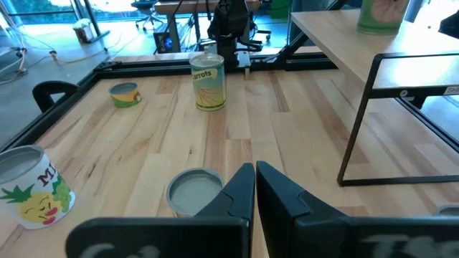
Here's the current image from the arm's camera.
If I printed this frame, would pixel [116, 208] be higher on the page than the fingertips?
No.
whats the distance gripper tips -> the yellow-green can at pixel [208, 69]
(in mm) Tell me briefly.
Roughly 357 mm.
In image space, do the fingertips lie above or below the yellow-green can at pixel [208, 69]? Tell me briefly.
In the photo, the fingertips are below the yellow-green can at pixel [208, 69].
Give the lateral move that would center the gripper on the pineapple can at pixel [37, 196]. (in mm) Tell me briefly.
Roughly 234 mm left for the pineapple can at pixel [37, 196].
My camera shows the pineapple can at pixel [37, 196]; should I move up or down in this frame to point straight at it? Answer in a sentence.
Camera frame says down.
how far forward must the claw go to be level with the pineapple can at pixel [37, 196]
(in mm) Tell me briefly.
Close to 126 mm.
